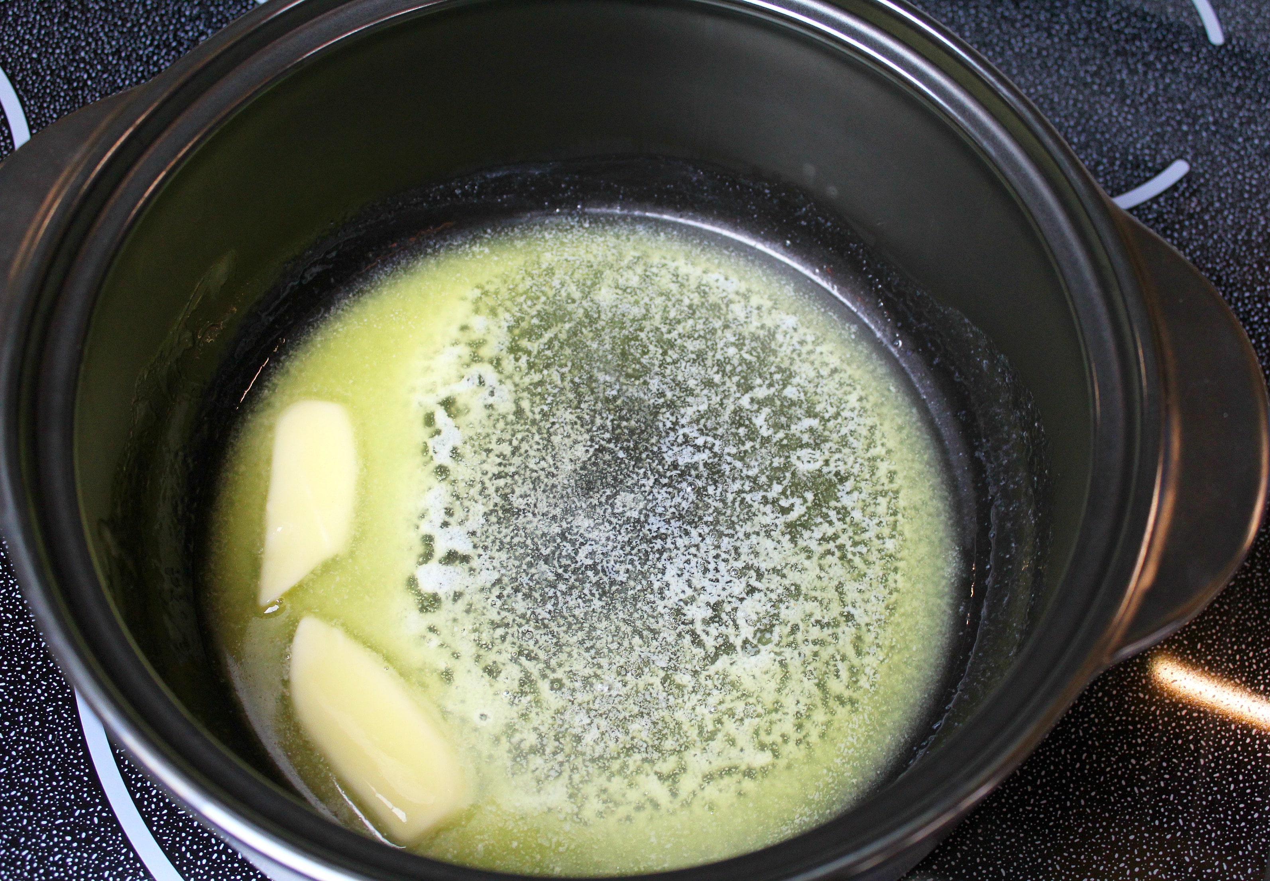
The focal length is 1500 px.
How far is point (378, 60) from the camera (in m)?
0.32
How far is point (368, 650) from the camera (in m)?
0.31
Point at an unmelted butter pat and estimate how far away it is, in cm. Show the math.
Location: (372, 733)
Edges: (299, 626), (438, 821)
Span in the image = sqrt((438 - 299)^2 + (821 - 626)^2) = 239 px
Physical span ≈ 4.9 cm
Depth = focal length * physical span / span in the image = 1500 * 4.9 / 239 = 30.8 cm
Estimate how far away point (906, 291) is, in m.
0.36
